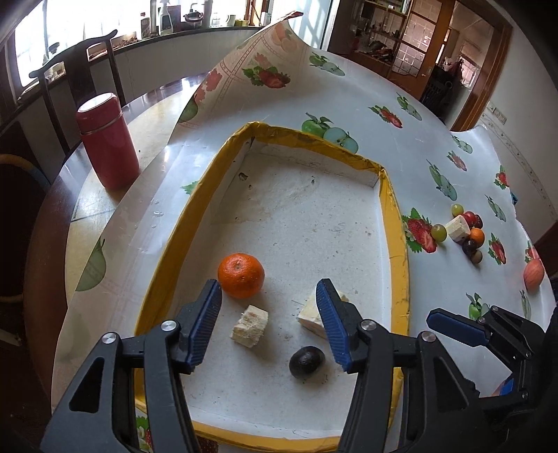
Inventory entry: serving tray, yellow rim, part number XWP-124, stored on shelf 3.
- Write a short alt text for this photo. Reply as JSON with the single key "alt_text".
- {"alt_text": "A black robot gripper over a yellow-rimmed tray holding a few small items on a table"}
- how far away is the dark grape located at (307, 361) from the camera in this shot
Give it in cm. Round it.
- approximately 13 cm
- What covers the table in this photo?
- The table is covered with a white tablecloth printed with colourful fruit.
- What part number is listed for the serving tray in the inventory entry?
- XWP-124
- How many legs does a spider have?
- Eight legs
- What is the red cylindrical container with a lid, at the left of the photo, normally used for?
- Keeping drinks hot or cold
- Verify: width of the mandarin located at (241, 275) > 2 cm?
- yes
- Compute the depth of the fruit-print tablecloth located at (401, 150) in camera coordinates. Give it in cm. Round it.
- approximately 31 cm
